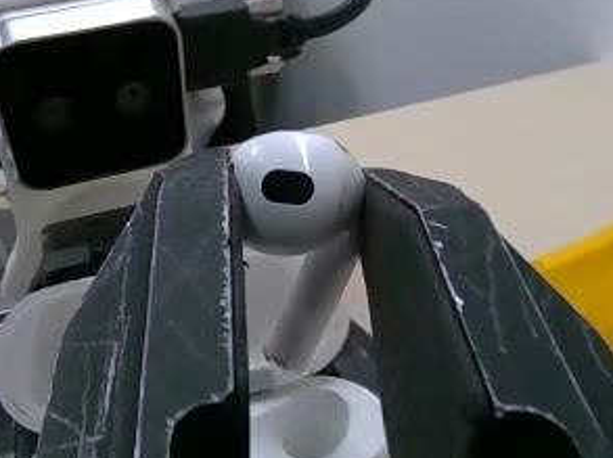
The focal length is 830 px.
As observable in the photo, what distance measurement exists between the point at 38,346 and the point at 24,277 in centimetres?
4.3

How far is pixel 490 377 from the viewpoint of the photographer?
0.065 m

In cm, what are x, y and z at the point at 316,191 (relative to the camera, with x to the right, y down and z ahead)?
(0.1, -0.4, 9.6)

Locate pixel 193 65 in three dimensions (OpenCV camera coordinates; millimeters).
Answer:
(-25, -37, 182)

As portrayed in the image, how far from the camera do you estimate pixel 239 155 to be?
0.098 metres

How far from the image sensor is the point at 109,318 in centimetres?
6.7

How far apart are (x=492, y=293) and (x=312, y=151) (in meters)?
0.034

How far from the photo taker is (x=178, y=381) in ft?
0.201

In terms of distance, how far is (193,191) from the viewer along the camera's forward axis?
0.083 m

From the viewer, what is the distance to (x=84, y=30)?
15.5cm

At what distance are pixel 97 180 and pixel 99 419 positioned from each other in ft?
0.407

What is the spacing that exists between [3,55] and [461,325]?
117mm

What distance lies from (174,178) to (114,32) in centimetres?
8.2

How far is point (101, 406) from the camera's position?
0.200 feet

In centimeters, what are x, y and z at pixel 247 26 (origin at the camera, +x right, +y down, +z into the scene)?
(-1.3, -4.6, 18.3)

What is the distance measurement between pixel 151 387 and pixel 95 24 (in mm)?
112

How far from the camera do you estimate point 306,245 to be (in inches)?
3.83

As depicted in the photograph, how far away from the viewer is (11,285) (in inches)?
7.67
